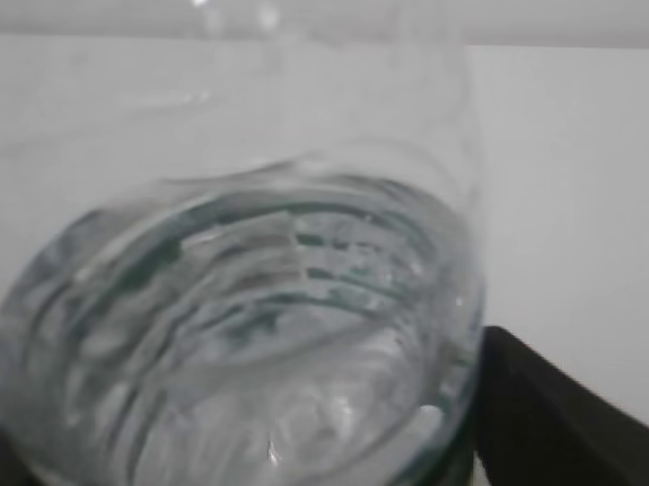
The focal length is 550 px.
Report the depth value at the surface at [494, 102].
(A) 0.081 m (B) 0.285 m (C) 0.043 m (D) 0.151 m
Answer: (B)
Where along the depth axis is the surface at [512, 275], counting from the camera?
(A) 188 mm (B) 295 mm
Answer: (A)
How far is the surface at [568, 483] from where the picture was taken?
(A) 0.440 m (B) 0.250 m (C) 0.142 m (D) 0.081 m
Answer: (D)
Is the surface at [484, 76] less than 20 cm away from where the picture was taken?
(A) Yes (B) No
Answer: (B)
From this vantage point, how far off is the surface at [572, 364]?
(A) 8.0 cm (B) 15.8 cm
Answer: (B)
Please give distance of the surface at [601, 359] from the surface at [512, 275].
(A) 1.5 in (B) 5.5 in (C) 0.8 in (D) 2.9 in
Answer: (A)
